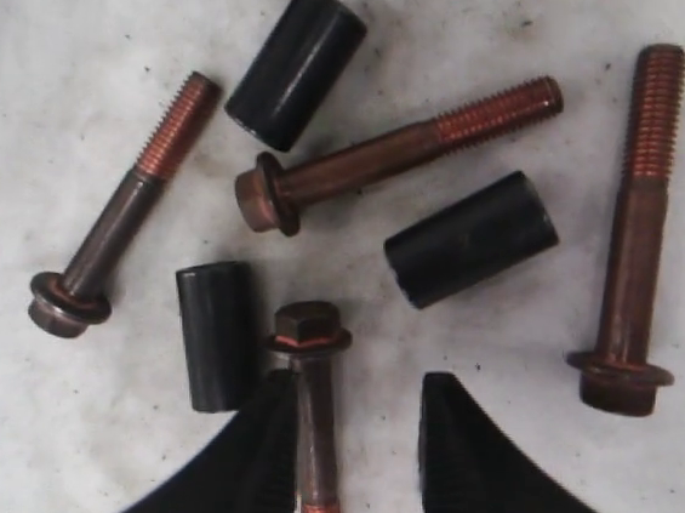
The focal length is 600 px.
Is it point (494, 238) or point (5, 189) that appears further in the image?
point (5, 189)

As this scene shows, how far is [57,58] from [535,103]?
123 mm

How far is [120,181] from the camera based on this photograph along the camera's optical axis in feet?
0.526

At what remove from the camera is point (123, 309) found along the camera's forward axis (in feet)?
0.541

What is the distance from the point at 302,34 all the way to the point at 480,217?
0.180ft

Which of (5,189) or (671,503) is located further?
(5,189)

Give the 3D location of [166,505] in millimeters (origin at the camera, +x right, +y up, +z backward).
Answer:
(-21, -29, -72)

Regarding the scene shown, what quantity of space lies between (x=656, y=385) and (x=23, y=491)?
173 millimetres

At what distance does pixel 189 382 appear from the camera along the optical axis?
148 millimetres

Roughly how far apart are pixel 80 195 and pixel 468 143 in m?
0.104

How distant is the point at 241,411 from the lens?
95 millimetres

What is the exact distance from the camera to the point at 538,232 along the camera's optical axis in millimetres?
123

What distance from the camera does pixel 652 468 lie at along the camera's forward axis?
13.6 centimetres

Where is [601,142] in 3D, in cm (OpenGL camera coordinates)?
(5.7, 2.5, -13.0)

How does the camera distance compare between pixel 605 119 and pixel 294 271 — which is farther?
pixel 294 271

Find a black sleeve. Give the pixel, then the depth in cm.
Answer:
(218, 334), 14.2 cm

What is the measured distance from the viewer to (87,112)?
0.160m

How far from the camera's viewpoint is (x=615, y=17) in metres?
0.127
